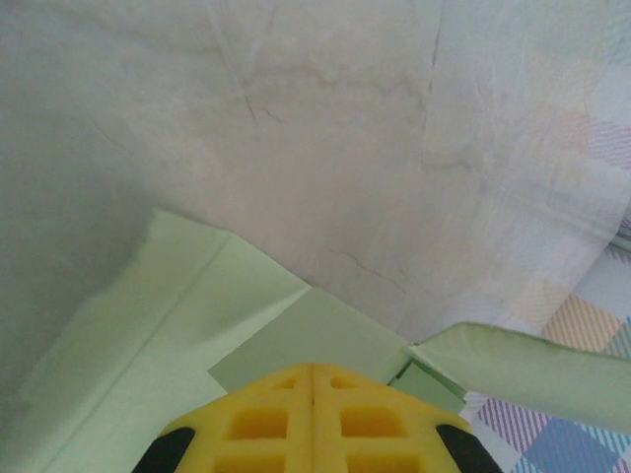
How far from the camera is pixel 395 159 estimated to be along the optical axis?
0.14 meters

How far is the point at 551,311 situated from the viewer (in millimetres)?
553

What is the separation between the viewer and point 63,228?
7.6cm

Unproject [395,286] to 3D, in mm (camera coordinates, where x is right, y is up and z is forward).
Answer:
(41, -23, 185)

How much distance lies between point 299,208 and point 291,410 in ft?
0.20

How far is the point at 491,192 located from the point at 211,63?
17.1 centimetres

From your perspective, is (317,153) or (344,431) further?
(317,153)

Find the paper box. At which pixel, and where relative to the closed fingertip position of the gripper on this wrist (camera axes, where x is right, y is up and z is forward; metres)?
(177, 335), offset (-0.039, 0.007, 0.020)

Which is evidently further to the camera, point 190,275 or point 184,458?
point 190,275

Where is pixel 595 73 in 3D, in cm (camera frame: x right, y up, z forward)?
(16.1, 9.3, 21.6)

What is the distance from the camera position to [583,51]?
0.19 metres

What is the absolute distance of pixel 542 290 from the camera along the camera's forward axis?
0.43 m

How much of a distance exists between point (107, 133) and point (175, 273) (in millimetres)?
39

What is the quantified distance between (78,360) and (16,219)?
1.60 inches

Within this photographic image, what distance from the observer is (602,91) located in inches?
9.33

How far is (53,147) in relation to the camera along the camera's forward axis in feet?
0.23

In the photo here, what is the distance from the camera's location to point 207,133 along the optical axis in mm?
86

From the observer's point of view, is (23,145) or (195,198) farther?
(195,198)
